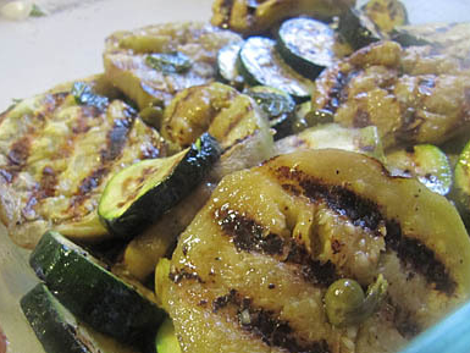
The green caper @ (x=353, y=301): how wide? (in centimeters) Return JSON. Answer: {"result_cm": 1.0}
Guess how far the grilled eggplant slice @ (x=296, y=264) is from the lens. (in centimeters) Return JSON. Answer: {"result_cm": 18.7}
Tell me how far it is between the grilled eggplant slice @ (x=296, y=264) and the green caper @ (x=353, y=301). (in centimeters) Return JSON. Answer: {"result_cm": 1.7}
What is the longest dimension of the green caper @ (x=353, y=301)? (in centimeters) Return JSON. Answer: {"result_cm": 1.5}
